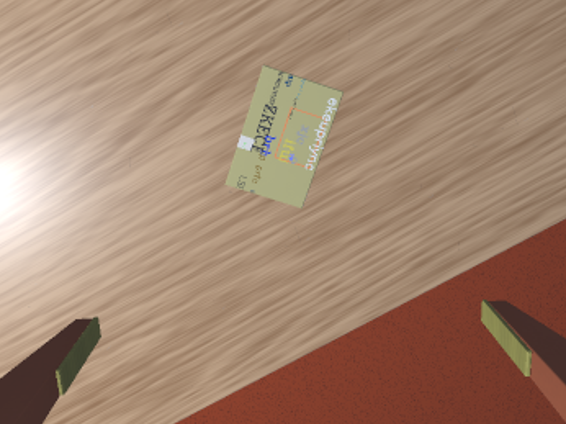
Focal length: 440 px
(1) With 0.14 metres more along my pointing direction, would I still be short of the box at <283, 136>? True or false?
Solution: True.
(2) Is the gripper's aim off the box by no more than 0.03 metres? True or false?
Solution: True.
(3) Where do I need to move, side to side and up and down, to be pointing at the spot at <146, 385>? Roughly is fine.
Solution: Left 0.13 metres / down 0.23 metres.
(4) From the fingertips, how far forward (along the gripper axis) is the spot at <30, 161>? Roughly is fine.
Solution: 0.25 metres.
(5) Give the horizontal offset in the image from the fingertips to the spot at <30, 161>. Roughly is fine.
Solution: Left 0.21 metres.
